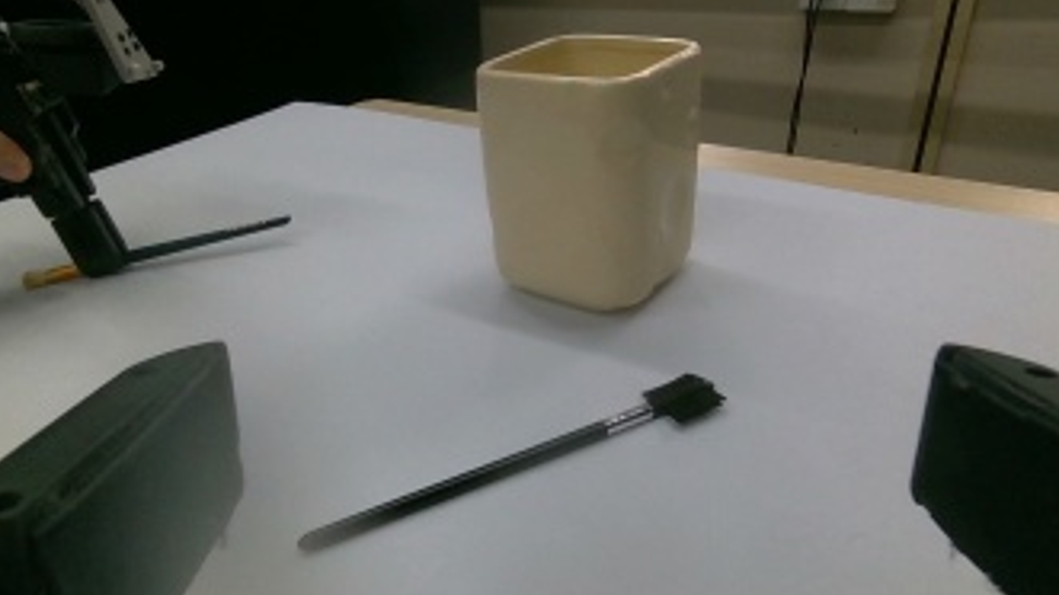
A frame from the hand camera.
- The gripper's maximum opening is 5 centimeters. Is the cup at [590, 97] narrow enough to go between the fingers? Reply YES or NO.
- NO
- quick one: in the image, would the cup at [590, 97] go down or up to get to the black brush at [683, 398]?
- down
